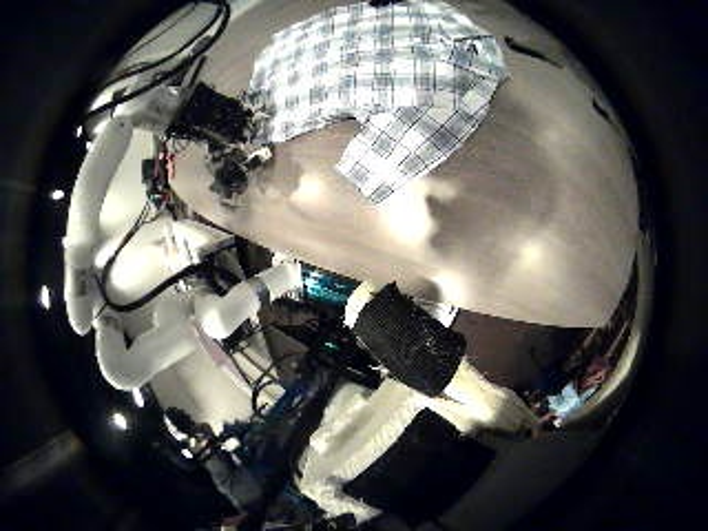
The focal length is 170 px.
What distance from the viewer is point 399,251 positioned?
28.6 cm

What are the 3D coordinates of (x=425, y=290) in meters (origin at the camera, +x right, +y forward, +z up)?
(0.144, 0.289, -0.055)

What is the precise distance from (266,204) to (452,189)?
40.2 cm

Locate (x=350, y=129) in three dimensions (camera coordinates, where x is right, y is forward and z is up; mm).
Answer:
(5, 240, 226)

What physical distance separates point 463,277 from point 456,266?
0.080 feet

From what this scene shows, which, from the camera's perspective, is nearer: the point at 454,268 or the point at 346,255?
the point at 454,268

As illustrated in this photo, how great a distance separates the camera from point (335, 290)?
51.0cm

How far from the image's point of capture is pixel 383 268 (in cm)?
31.2

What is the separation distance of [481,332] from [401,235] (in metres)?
1.32

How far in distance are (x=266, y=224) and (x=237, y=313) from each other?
238mm

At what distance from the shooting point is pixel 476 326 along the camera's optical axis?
1000 mm

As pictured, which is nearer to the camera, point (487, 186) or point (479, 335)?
point (487, 186)

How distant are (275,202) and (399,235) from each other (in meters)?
0.29

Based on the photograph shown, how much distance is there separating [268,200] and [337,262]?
0.23 m

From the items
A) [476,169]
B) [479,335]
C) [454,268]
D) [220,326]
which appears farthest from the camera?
[479,335]

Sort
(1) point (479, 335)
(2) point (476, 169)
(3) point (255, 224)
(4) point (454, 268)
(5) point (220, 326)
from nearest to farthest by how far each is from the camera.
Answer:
(2) point (476, 169)
(4) point (454, 268)
(5) point (220, 326)
(3) point (255, 224)
(1) point (479, 335)

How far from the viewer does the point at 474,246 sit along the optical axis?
225 mm

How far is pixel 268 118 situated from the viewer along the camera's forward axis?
10.32 inches

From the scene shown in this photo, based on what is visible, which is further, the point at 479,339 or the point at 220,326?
the point at 479,339

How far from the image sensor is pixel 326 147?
0.883 feet

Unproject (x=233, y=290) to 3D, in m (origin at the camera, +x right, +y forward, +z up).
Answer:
(-0.300, 0.381, -0.078)

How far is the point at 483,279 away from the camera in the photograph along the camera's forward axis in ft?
0.77

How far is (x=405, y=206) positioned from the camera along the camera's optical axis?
0.831ft
